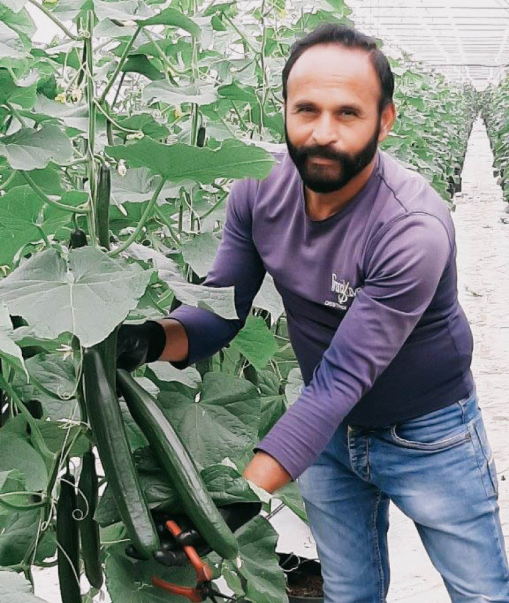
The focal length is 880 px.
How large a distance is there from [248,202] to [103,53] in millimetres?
696

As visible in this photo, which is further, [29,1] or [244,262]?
[244,262]

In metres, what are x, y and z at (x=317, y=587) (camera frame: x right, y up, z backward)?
(0.17, -0.79, -2.44)

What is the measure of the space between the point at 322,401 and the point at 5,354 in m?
0.63

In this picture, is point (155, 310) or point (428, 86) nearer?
point (155, 310)

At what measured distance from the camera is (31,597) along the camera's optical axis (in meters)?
0.89

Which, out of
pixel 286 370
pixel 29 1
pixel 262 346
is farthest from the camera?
pixel 286 370

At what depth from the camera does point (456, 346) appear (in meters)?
1.71

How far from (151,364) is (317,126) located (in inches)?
20.1

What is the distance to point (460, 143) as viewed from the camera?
13203 mm

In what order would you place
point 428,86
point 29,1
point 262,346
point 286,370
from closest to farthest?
1. point 29,1
2. point 262,346
3. point 286,370
4. point 428,86

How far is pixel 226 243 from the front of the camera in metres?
1.78

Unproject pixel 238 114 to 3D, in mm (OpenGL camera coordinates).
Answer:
(-39, 462, -2170)

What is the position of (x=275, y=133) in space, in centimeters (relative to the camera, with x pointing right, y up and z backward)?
(7, 52, -273)

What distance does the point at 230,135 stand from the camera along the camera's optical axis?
205 cm

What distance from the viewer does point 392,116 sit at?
1.53 m

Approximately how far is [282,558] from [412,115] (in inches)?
207

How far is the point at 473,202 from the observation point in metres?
11.0

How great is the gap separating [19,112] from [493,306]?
503 cm

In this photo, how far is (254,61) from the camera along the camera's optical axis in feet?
7.27

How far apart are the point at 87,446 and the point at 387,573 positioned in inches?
38.1

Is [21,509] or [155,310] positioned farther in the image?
[155,310]

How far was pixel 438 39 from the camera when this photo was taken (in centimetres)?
1992
